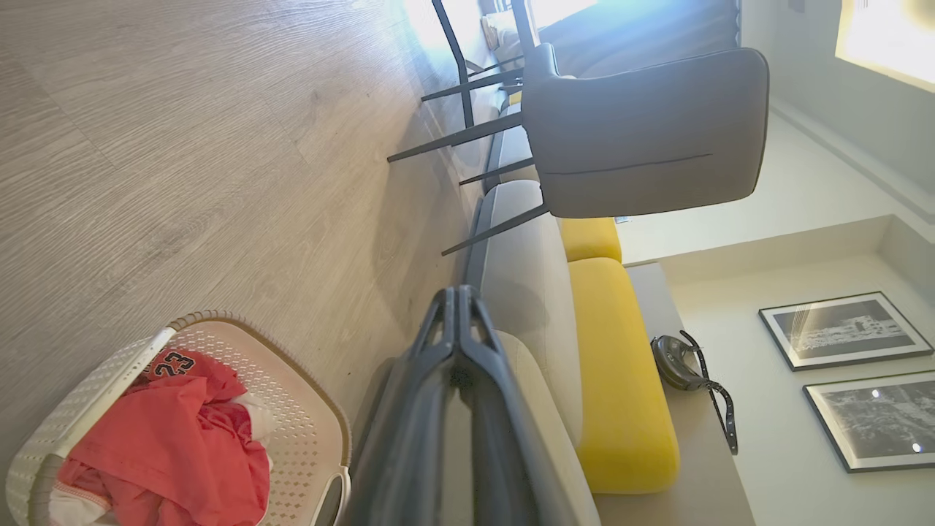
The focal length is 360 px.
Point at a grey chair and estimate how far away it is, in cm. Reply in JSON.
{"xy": [643, 132], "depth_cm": 86.6}
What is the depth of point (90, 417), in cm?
23.7
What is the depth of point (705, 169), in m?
0.876
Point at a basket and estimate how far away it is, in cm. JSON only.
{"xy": [307, 439], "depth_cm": 47.3}
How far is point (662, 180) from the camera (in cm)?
92.7
